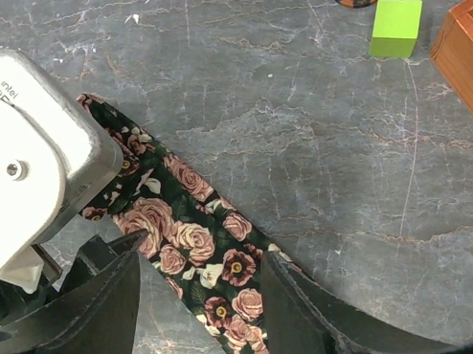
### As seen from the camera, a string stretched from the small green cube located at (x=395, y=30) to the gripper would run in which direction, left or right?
left

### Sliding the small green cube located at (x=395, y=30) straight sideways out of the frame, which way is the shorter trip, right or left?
right

